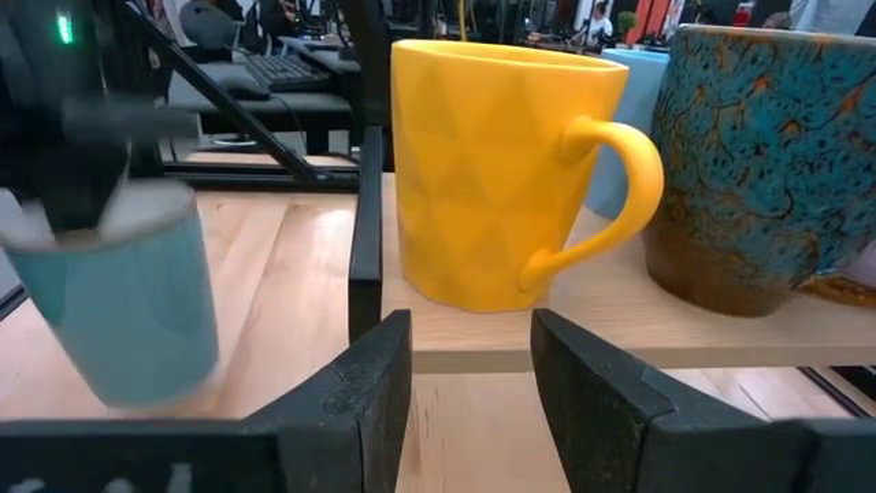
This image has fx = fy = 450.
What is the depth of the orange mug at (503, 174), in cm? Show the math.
Real size ≈ 9.4 cm
Edges: (396, 177), (663, 171)
Apparent size = sqrt((663 - 396)^2 + (177 - 171)^2) = 267 px
Distance = focal length * real size / apparent size = 450 * 9.4 / 267 = 15.8 cm
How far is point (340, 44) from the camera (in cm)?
107.0
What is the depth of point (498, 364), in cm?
17.0
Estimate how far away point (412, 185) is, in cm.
16.9
